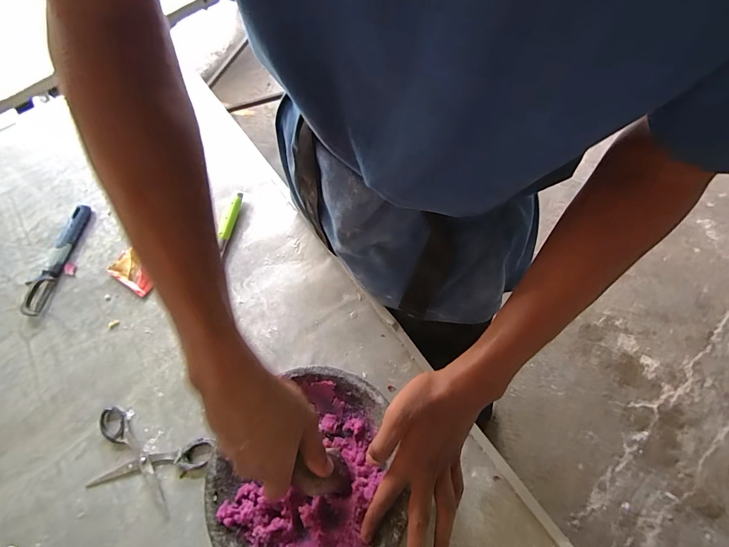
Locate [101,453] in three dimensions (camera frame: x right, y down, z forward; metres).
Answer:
(-0.313, 0.214, 0.422)

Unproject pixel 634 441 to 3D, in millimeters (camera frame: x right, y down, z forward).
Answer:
(756, 472, 996)

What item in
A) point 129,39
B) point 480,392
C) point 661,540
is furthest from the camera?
point 661,540

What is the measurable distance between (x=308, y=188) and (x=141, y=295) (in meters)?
0.308

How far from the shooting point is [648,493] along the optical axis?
95.0cm

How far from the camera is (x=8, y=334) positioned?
1.616ft

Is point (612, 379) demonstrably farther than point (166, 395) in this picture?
Yes

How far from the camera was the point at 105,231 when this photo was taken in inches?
22.20

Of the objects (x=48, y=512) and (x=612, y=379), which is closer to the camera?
(x=48, y=512)

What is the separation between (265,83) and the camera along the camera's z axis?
5.637 feet

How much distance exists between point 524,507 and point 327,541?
0.204 metres

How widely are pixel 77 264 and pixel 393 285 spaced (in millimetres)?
482

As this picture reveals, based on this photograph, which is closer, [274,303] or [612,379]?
[274,303]

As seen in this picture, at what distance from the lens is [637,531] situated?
915 mm

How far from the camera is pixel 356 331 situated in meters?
0.464

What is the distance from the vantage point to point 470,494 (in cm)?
37.4

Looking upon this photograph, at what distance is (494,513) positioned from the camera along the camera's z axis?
0.364 meters

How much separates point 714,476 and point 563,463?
1.264 feet

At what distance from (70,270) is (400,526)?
22.35 inches

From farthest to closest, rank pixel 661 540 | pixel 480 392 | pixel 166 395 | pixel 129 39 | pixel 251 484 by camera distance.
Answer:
pixel 661 540, pixel 166 395, pixel 251 484, pixel 480 392, pixel 129 39

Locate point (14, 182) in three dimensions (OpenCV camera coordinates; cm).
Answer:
(-60.9, -15.8, 61.7)

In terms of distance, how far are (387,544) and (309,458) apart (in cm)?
10.8

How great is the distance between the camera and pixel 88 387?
1.502 feet
